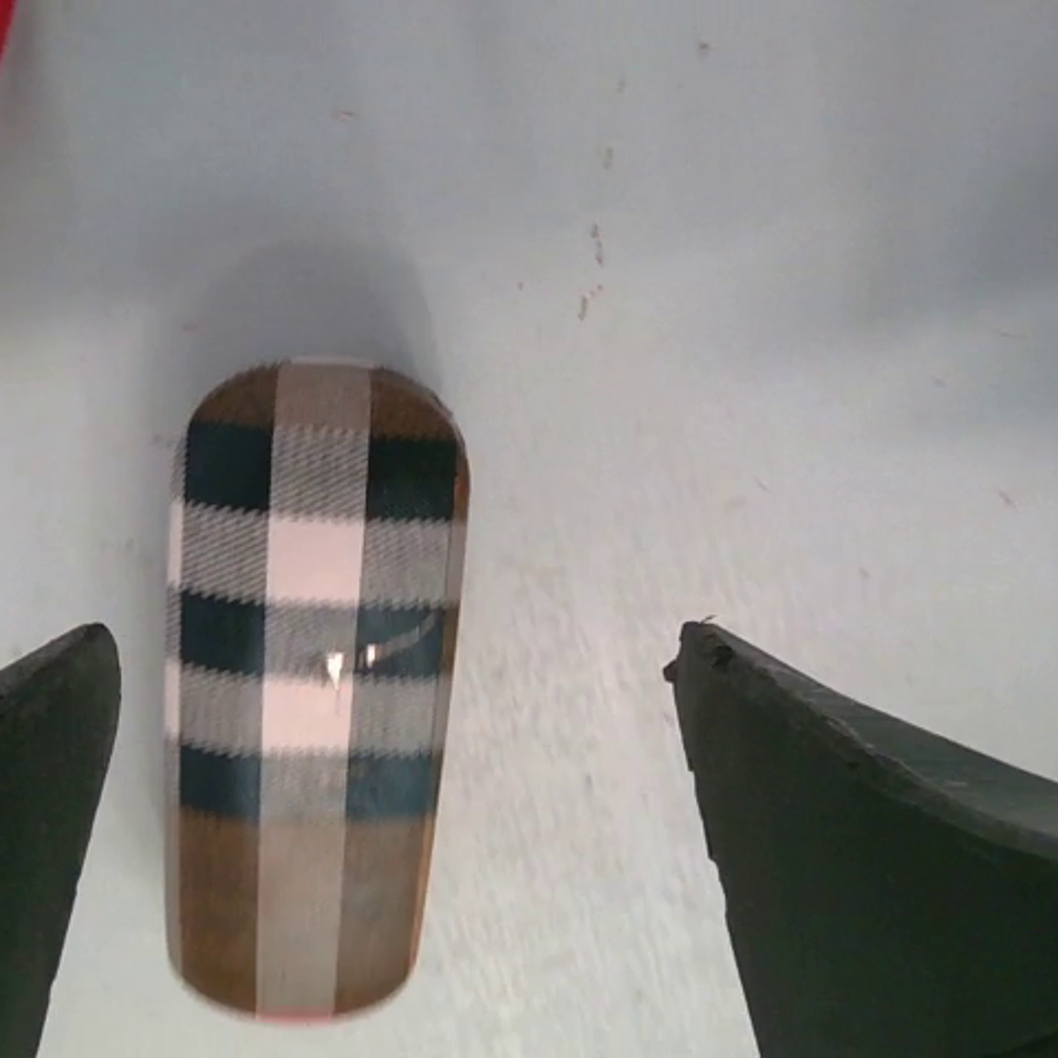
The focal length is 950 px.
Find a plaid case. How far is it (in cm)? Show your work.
Location: (320, 463)
Endpoints: (169, 680), (446, 701)
Span in pixels = √((446 − 169)² + (701 − 680)²) = 278 px
Physical span ≈ 5.7 cm
Distance from the camera = focal length × physical span / span in pixels = 950 × 5.7 / 278 = 19.5 cm
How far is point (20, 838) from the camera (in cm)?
11.0
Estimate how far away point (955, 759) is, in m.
0.091
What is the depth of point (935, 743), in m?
0.095
